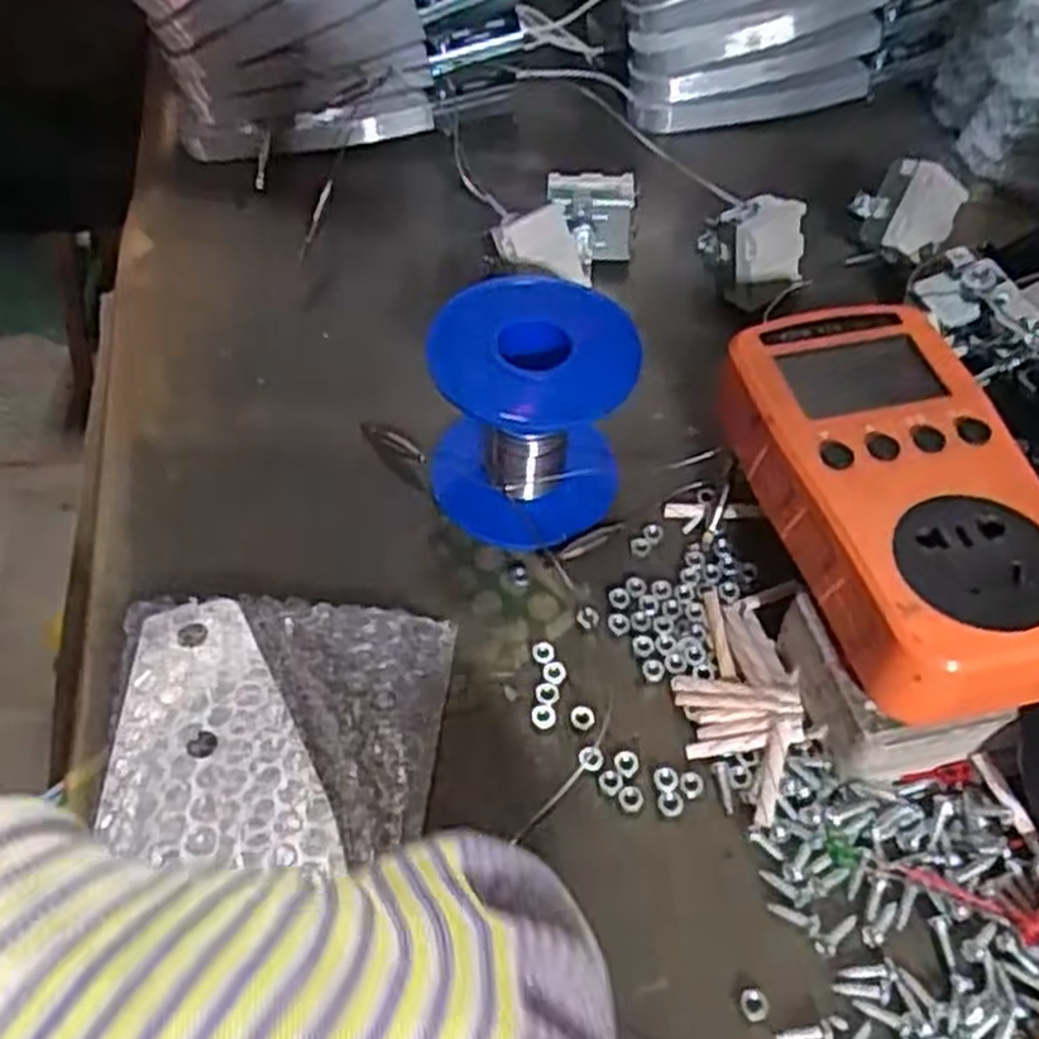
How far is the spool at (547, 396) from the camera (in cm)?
31.7
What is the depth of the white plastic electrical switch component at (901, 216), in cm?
40.1
